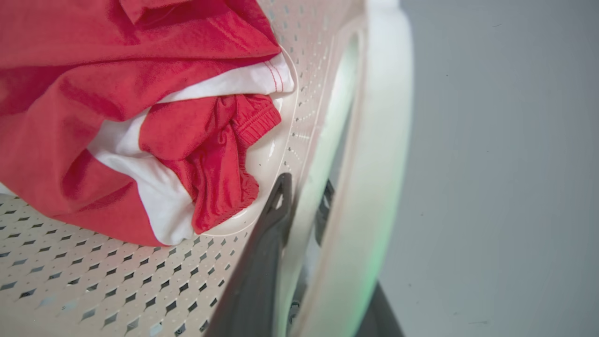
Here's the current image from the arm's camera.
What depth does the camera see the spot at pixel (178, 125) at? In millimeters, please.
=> Approximately 165 millimeters.
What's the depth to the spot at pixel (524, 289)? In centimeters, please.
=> Approximately 33.8 centimeters.
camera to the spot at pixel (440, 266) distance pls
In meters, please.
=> Its depth is about 0.333 meters.
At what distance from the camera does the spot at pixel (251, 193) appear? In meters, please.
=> It's roughly 0.198 meters from the lens.
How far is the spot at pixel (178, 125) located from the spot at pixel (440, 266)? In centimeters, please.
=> Best guess: 38.7 centimeters.
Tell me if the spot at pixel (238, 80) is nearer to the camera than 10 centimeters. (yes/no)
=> No
